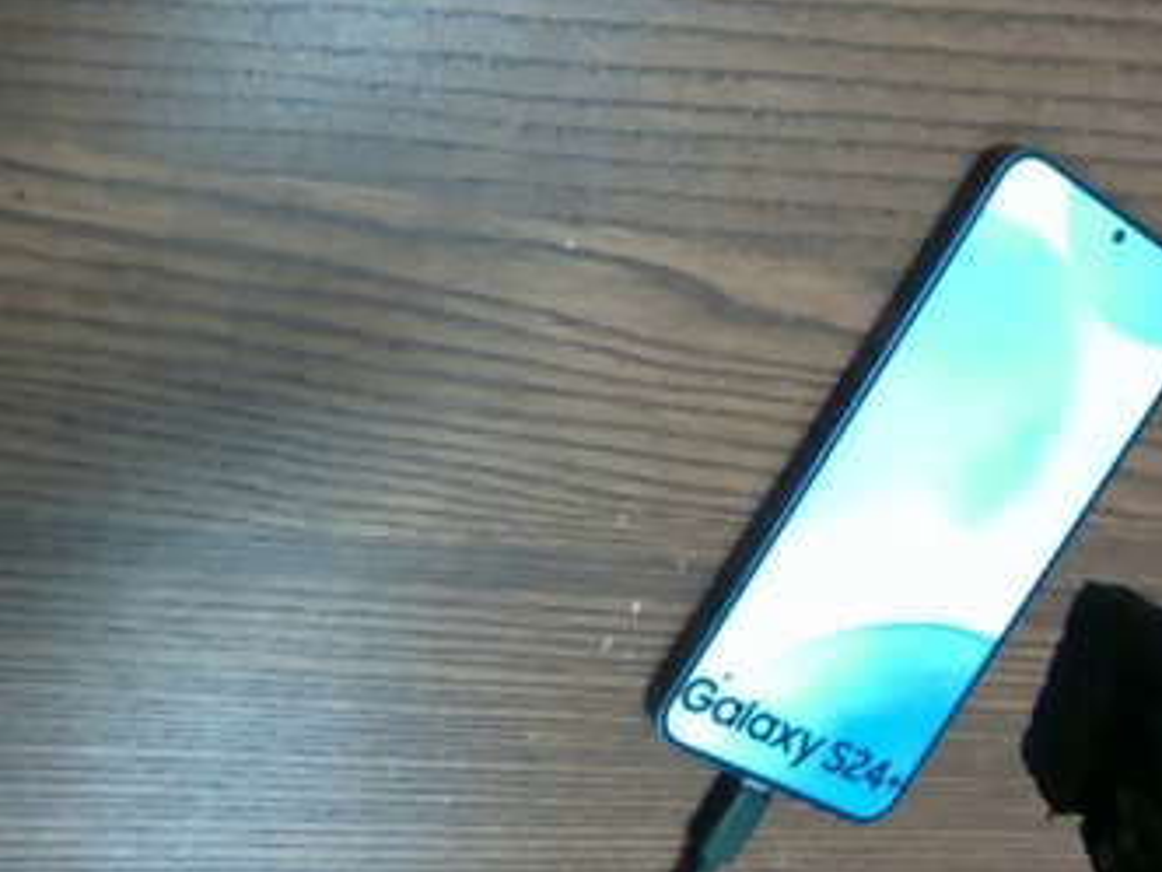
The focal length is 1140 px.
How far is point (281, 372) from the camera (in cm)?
22.5
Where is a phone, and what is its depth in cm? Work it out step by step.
Pixel: (1041, 334)
Opposite edges: (755, 780), (1115, 212)
Apparent size = sqrt((1115 - 755)^2 + (780 - 212)^2) = 672 px
True size: about 15.5 cm
Distance from the camera = focal length * true size / apparent size = 1140 * 15.5 / 672 = 26.3 cm
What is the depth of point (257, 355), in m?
0.223
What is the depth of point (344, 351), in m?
0.227
